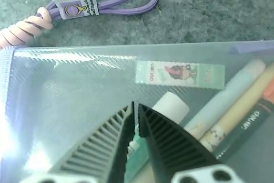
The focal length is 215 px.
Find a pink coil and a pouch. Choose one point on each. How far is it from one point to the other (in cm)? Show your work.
Pink coil: at (23, 29), depth ≈ 15.2 cm
Pouch: at (62, 87), depth ≈ 15.9 cm
Difference across the image ≈ 4.8 cm
Depth difference = 15.9 - 15.2 = 0.7 cm
Total distance = √(difference across the image² + depth difference²) = √(4.8² + 0.7²) = 4.9 cm
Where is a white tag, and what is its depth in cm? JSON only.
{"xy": [76, 5], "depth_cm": 16.8}
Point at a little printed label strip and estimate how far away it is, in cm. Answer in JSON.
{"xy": [179, 74], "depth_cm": 16.0}
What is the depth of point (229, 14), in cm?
17.7
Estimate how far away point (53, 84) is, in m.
0.160
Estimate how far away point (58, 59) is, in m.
0.165
